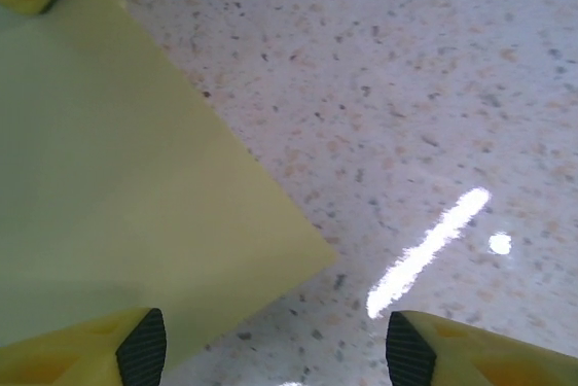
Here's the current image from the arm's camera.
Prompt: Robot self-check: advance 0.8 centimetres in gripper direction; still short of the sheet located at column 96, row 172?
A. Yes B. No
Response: A

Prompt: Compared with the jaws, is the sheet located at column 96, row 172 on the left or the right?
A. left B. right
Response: A

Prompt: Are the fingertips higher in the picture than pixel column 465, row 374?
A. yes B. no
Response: A

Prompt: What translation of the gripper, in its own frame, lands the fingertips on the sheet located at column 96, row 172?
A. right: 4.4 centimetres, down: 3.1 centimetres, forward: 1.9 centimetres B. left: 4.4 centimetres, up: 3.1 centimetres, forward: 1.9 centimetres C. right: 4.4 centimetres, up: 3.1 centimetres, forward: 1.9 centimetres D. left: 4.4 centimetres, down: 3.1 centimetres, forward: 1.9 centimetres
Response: B

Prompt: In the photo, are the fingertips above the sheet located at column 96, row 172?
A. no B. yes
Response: A

